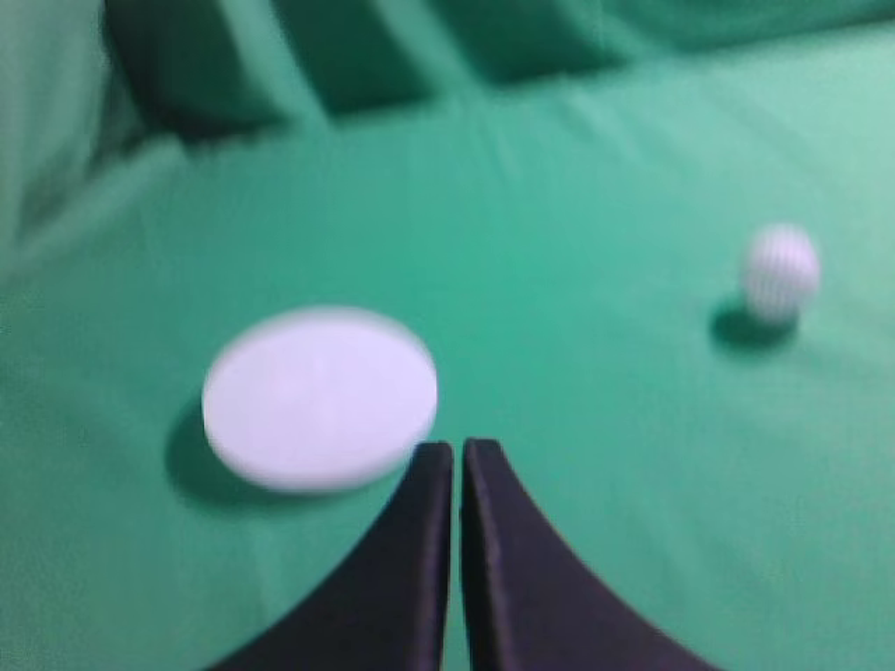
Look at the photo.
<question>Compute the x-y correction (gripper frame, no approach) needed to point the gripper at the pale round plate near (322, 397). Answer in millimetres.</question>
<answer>The alignment correction needed for the pale round plate near (322, 397) in the gripper's own frame is 68 mm to the left and 95 mm down.</answer>
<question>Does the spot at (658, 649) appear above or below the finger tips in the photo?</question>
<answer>The spot at (658, 649) appears below the finger tips in the photo.</answer>
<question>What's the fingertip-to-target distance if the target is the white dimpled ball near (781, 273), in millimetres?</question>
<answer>Approximately 296 mm.</answer>
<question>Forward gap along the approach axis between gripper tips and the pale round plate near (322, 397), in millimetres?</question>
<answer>Roughly 213 mm.</answer>
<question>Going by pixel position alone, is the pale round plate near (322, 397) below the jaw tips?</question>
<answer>No.</answer>
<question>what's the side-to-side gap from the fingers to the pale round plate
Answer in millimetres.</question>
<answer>Around 68 mm to the left.</answer>
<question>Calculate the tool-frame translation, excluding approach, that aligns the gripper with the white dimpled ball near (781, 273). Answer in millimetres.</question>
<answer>It's 168 mm to the right and 37 mm down.</answer>
